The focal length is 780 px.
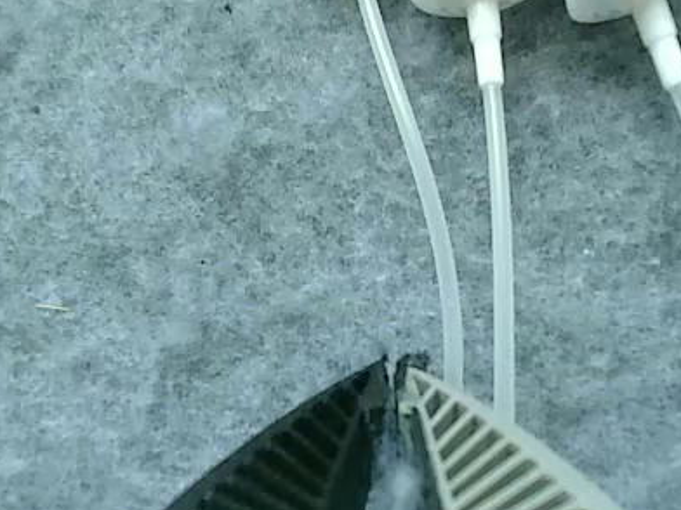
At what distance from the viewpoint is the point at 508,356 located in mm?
132

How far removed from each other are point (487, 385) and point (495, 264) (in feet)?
0.069

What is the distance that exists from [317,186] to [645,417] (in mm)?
69

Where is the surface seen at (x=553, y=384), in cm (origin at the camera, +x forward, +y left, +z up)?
(13.0, -3.6, -2.2)

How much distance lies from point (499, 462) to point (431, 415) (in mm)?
17

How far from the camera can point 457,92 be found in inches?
5.41

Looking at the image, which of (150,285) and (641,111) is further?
(150,285)

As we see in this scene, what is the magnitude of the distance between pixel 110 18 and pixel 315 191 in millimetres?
54

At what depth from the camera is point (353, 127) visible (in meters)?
0.142

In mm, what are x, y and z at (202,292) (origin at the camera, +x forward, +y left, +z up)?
(148, 25, -7)

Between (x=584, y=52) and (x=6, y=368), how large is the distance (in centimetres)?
12.2

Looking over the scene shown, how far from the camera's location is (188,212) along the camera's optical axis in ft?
0.491

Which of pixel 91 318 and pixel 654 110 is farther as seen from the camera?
pixel 91 318

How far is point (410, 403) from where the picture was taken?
118mm

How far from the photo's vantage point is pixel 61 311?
0.155 meters

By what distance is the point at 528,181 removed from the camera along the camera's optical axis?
0.133 meters

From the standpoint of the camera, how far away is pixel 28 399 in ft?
0.509

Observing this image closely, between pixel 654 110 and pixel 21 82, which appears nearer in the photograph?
pixel 654 110

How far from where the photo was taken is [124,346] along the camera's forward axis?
0.495ft

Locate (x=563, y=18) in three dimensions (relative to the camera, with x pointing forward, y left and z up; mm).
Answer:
(133, -38, 41)

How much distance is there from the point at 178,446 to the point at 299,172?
0.055 meters
